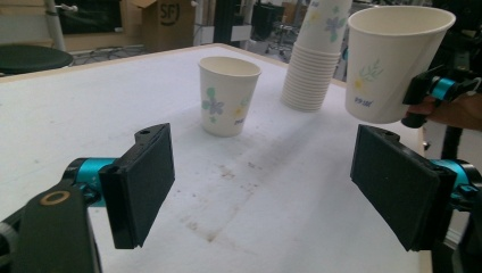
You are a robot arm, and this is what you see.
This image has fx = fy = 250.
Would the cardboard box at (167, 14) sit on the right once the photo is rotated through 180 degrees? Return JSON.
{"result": "yes"}

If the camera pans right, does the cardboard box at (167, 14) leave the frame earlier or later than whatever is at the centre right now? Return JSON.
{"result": "earlier"}

